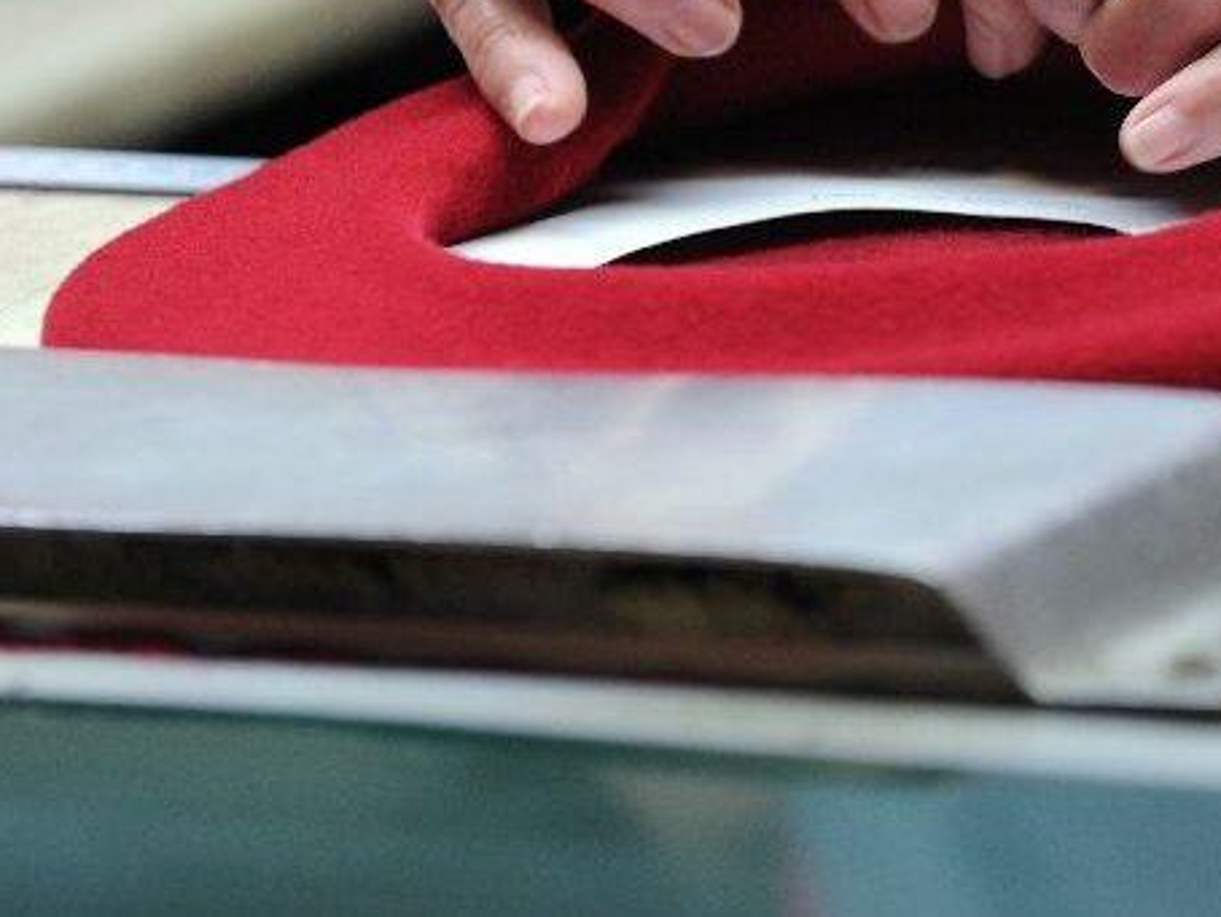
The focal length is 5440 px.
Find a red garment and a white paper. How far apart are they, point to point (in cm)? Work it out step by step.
Red garment: at (1190, 299), depth ≈ 78.6 cm
White paper: at (821, 194), depth ≈ 88.8 cm
Gap across the image ≈ 6.1 cm
Depth gap = 88.8 - 78.6 = 10.2 cm
Straight-line distance = √(gap across the image² + depth gap²) = √(6.1² + 10.2²) = 11.9 cm
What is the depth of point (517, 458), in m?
0.718
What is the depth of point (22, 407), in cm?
75.0
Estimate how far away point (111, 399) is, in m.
0.747
